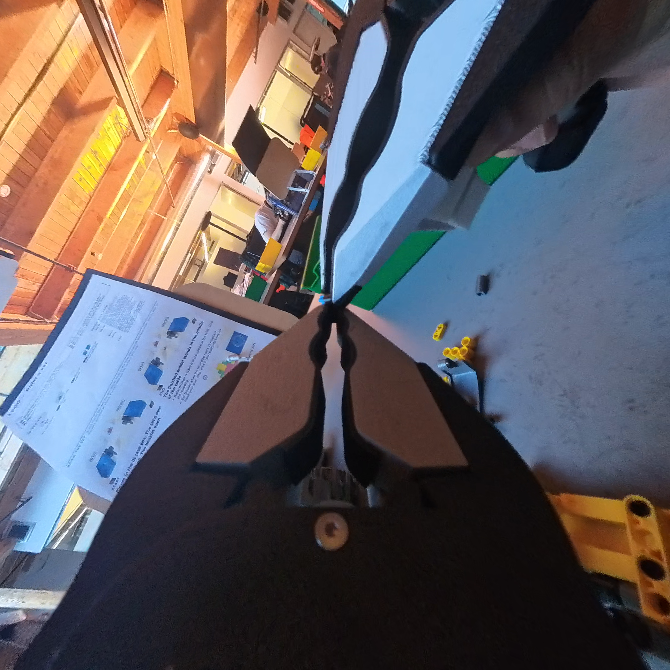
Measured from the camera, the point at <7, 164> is 295 cm away.
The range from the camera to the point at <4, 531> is 466 cm.
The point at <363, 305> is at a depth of 39 cm.
